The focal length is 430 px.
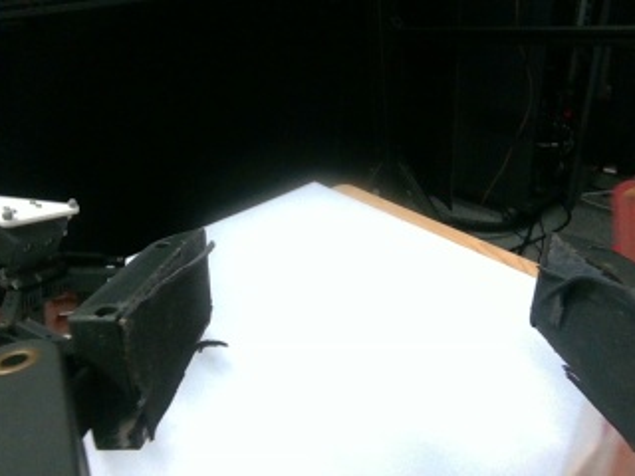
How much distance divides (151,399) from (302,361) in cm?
36.2

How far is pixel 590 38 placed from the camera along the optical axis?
96.1cm

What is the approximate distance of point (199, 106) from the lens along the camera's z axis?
1.273m

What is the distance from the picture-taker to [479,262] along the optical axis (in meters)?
0.526

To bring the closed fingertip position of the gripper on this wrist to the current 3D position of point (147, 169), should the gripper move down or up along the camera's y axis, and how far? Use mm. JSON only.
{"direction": "up", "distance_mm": 205}

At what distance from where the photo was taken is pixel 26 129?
3.431 ft

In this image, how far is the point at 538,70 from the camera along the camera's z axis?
1361 mm

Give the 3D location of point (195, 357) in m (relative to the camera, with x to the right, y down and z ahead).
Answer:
(-0.126, 0.124, 0.447)

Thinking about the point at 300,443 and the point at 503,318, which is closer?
the point at 300,443

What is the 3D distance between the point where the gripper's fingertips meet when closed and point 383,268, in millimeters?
435

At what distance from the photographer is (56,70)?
1034 mm

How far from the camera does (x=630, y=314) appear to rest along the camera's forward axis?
72mm

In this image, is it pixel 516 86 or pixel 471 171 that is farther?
pixel 471 171

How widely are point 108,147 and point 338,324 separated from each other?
97.1 centimetres

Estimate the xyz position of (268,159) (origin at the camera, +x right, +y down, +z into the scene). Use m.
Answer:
(-0.166, -0.270, 1.486)

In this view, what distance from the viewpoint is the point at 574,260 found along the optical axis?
85 mm

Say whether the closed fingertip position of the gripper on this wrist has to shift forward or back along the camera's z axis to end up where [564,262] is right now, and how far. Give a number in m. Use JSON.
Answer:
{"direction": "back", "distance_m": 0.025}

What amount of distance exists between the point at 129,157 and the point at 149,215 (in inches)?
6.99

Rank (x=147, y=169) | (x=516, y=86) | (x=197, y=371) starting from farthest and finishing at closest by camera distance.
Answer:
(x=516, y=86) > (x=147, y=169) > (x=197, y=371)

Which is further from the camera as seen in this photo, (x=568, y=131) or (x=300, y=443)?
(x=568, y=131)

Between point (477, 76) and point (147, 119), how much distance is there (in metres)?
1.057

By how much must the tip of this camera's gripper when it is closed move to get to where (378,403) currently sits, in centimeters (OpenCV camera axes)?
(4.1, 13.5, 25.9)

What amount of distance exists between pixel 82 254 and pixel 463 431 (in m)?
0.372

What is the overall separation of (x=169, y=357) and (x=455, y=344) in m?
0.383

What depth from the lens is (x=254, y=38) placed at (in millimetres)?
1291

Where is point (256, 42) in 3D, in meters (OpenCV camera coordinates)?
(-0.181, -0.590, 1.300)

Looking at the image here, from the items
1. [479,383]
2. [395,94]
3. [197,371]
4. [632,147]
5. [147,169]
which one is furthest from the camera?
[632,147]
